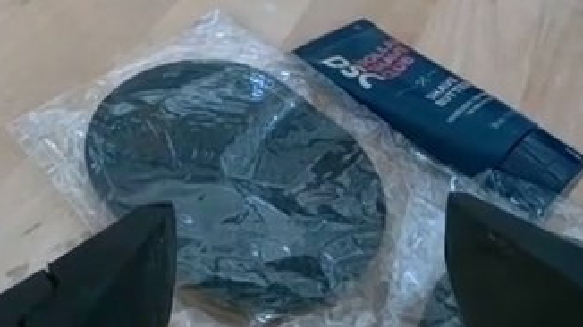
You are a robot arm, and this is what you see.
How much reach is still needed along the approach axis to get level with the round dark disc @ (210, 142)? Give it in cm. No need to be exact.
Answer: 7 centimetres
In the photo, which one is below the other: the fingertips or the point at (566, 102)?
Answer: the fingertips
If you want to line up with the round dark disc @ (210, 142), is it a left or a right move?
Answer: left
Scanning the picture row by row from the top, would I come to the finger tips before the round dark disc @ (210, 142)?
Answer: no
